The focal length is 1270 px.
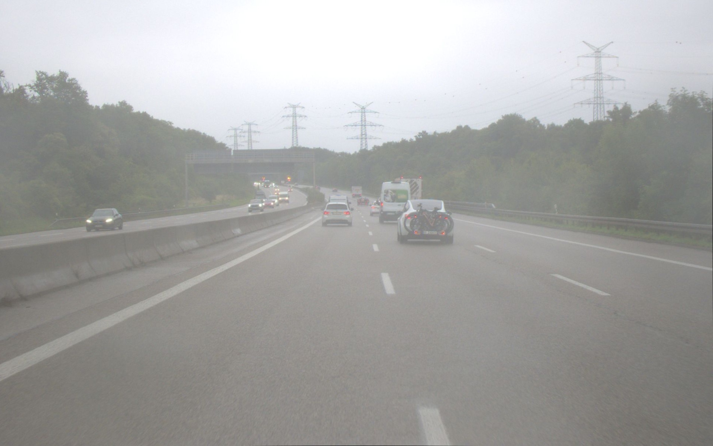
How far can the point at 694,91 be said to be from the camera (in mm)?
62645

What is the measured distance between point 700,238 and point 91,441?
4123cm

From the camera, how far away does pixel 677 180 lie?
2446 inches

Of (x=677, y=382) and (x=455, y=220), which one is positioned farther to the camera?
(x=455, y=220)

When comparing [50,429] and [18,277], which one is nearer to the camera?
[50,429]

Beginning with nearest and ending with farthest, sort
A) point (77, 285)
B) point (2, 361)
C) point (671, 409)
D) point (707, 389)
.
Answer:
point (671, 409) → point (707, 389) → point (2, 361) → point (77, 285)

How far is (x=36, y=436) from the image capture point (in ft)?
27.4

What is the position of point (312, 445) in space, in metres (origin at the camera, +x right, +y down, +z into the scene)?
(-0.27, 1.43, 8.09)

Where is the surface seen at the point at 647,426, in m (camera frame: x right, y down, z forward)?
(2.03, 1.43, 8.80)

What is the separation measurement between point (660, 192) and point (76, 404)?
59.8 meters

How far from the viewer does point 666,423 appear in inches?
348

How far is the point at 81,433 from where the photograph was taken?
333 inches

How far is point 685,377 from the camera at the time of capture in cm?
1142

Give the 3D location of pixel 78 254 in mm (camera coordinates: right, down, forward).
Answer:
(-4984, 651, 22994)

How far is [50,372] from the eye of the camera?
1132 centimetres

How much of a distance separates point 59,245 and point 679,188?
46.4 meters

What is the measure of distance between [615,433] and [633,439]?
34cm

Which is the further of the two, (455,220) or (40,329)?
(455,220)

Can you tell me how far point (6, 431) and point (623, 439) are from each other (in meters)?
4.07

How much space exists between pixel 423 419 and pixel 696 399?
2493mm

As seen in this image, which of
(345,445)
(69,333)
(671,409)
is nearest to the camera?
(345,445)

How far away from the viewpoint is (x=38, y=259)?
797 inches

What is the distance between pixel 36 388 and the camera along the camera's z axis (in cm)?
1045
